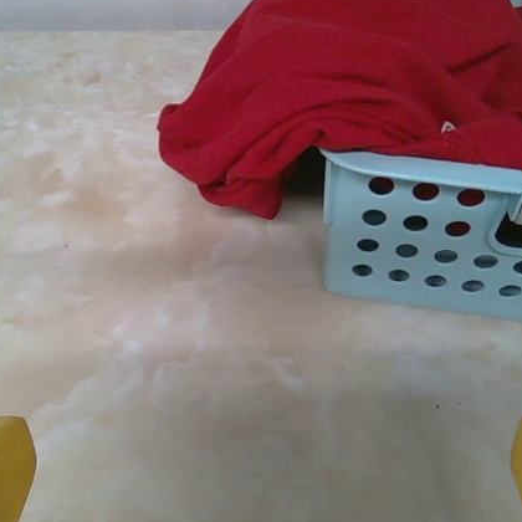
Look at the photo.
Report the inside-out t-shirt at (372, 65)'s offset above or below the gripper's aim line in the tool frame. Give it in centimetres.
Shift 5.9 centimetres up.
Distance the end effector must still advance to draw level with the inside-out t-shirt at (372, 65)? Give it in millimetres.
About 107 millimetres, forward only.
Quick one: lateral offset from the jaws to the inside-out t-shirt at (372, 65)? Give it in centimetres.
3.4 centimetres right, more or less.
